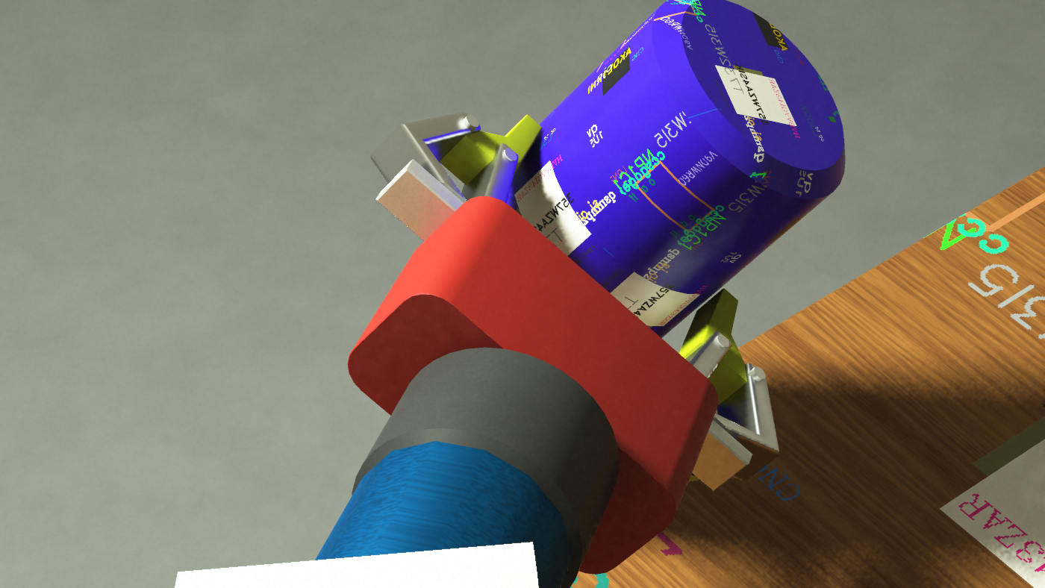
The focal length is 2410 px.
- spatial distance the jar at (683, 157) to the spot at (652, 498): 10 centimeters
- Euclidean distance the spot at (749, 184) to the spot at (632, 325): 5 centimeters
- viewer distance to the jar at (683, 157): 69 centimeters
